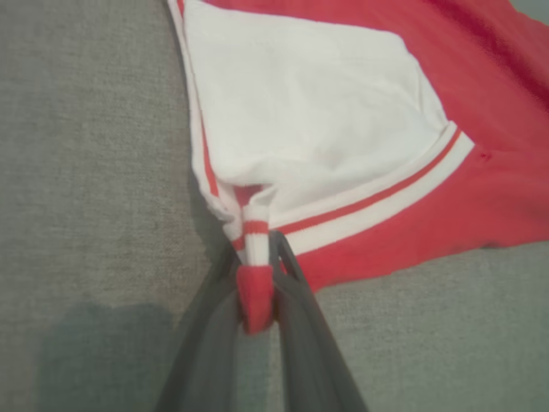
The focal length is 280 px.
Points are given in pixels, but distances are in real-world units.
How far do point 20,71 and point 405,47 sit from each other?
189mm

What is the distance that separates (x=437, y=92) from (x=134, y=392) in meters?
0.205

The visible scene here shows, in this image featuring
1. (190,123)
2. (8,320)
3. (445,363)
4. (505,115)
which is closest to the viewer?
(8,320)

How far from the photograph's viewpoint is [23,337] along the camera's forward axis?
2.99 inches

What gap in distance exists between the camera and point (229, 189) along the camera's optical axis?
0.105 m

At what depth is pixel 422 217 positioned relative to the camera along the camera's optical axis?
0.133 meters

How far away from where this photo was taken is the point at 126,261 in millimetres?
91

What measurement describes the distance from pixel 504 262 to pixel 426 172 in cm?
8.6

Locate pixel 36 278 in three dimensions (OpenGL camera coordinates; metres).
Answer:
(-0.074, -0.023, -0.080)

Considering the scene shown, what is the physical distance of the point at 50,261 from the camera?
0.083m

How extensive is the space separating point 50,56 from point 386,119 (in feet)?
0.473

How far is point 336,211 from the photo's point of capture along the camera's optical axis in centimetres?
11.8

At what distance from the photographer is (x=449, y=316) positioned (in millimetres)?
141

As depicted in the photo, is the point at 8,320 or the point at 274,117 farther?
the point at 274,117

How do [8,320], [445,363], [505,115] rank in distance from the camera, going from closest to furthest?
[8,320]
[445,363]
[505,115]

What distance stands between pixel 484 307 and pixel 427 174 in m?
0.084

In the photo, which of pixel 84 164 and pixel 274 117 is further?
pixel 274 117

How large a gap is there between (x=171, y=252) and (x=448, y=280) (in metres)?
0.138

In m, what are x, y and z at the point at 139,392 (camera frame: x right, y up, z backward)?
(-0.044, -0.061, -0.084)

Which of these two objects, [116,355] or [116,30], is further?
[116,30]

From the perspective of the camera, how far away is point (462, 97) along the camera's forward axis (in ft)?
0.570

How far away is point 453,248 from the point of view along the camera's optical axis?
14.6 cm

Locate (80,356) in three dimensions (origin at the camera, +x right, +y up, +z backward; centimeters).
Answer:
(-6.0, -4.7, -8.0)
